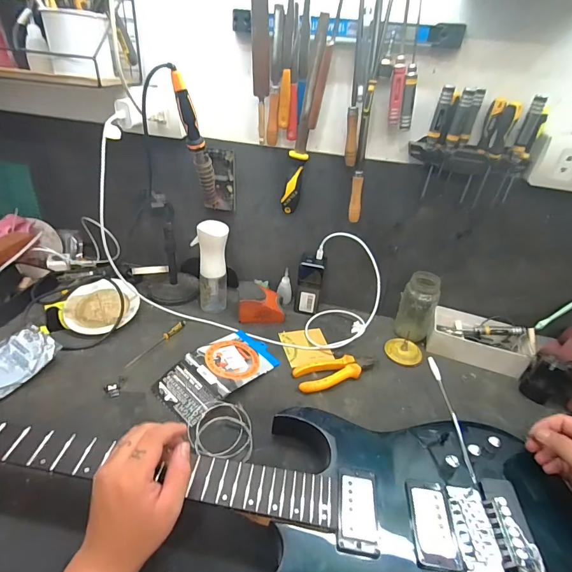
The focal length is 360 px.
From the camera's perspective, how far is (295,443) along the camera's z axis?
0.526 meters

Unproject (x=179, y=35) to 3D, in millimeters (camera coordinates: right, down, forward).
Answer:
(-184, -433, 624)

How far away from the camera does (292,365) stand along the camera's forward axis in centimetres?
67.0

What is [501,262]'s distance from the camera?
0.695m

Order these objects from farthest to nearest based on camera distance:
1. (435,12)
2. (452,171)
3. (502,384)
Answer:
1. (502,384)
2. (452,171)
3. (435,12)

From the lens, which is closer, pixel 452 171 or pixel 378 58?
pixel 378 58

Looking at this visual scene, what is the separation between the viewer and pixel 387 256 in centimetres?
73.5

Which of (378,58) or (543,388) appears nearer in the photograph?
(378,58)

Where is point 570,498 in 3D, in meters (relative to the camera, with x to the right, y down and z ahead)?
(0.366, 0.274, 0.464)

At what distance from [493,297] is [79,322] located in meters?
0.815

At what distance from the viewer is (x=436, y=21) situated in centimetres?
52.5

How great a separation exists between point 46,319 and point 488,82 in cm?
88.9

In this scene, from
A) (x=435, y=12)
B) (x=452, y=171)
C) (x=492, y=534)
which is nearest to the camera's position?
(x=492, y=534)

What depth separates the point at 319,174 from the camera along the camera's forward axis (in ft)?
2.214

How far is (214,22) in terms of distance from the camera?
1.972 ft

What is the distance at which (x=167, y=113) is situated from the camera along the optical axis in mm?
637

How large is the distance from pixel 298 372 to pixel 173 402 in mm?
215

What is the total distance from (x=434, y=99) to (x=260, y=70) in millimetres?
286

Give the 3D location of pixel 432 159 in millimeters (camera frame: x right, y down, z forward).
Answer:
(246, -212, 602)

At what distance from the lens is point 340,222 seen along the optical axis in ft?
2.306

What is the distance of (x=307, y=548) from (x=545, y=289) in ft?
2.096

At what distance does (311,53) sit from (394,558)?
68.1cm

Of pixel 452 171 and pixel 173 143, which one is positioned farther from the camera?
pixel 173 143
